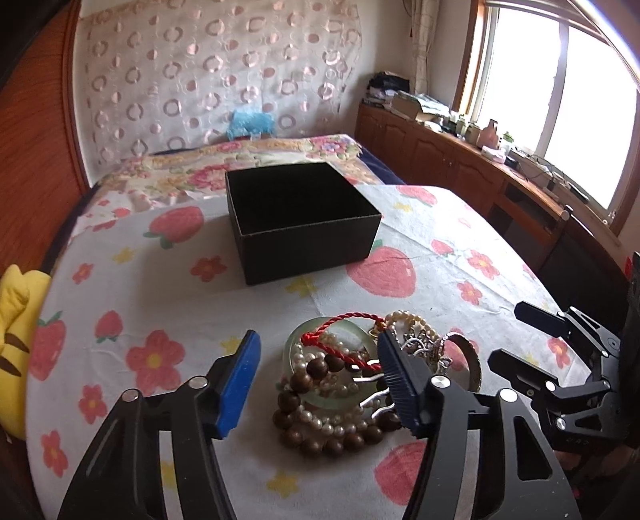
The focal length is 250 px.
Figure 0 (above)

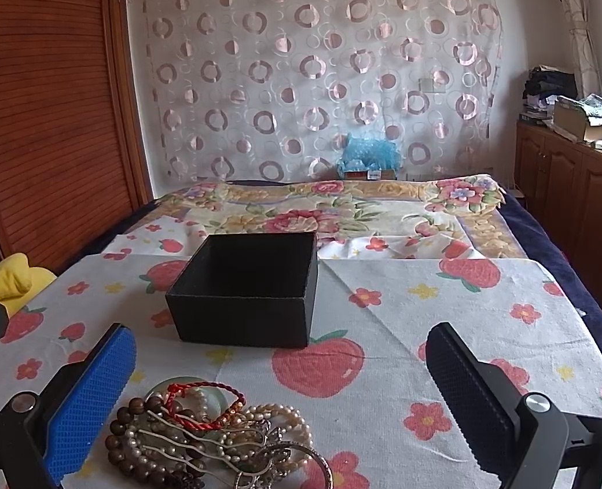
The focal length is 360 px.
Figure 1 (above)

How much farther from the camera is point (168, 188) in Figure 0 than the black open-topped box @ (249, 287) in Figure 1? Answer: 44.0 centimeters
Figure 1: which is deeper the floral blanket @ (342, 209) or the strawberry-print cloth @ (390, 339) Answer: the floral blanket
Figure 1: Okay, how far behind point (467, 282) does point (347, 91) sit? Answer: 161.5 centimeters
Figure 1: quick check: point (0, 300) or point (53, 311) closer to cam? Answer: point (53, 311)
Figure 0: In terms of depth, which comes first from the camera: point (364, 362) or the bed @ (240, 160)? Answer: point (364, 362)
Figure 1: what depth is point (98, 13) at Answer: 100.4 centimeters
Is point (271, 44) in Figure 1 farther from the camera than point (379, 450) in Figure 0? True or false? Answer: true
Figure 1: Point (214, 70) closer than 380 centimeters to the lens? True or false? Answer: true
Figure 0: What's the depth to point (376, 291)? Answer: 22.8 centimeters
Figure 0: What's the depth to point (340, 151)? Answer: 124.4 centimeters
